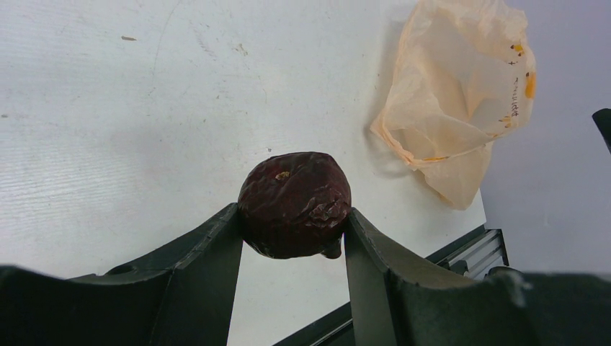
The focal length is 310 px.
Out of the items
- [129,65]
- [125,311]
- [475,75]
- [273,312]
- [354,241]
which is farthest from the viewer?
[475,75]

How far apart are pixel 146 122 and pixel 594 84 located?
0.79 meters

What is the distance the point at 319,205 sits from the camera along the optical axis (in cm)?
12.2

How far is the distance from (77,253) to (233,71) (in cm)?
24.4

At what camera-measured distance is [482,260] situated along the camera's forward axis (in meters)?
0.70

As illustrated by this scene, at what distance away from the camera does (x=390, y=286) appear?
64 mm

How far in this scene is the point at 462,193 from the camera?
0.58m

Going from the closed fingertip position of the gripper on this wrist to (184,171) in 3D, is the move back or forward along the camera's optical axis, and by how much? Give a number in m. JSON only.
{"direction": "forward", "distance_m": 0.169}

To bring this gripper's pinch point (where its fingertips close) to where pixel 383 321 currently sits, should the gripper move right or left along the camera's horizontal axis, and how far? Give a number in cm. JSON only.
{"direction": "right", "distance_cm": 2.2}

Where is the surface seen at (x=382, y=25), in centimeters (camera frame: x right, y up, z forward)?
(14.9, 28.4, 58.2)

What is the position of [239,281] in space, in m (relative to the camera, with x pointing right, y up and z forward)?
(-0.070, -0.113, 0.338)

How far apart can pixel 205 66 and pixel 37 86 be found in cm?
15.3

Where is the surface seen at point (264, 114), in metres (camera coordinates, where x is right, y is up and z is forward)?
(-0.050, 0.078, 0.390)

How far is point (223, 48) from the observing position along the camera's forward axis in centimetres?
36.7

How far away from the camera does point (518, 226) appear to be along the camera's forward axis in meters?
0.73

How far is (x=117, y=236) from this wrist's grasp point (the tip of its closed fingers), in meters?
0.21

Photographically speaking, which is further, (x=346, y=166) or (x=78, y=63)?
(x=346, y=166)

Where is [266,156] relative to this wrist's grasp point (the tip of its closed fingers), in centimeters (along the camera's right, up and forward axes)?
(-4.1, 4.3, 23.4)

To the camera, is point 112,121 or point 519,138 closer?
point 112,121

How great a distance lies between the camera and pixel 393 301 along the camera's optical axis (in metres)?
0.06

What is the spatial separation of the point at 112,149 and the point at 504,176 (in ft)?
2.62

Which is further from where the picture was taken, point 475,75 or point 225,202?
point 475,75

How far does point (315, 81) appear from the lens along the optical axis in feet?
1.49

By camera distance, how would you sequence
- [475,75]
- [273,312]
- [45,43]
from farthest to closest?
[475,75] → [273,312] → [45,43]

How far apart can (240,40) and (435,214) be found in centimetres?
47.0

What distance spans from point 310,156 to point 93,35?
272mm

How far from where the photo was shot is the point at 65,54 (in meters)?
0.27
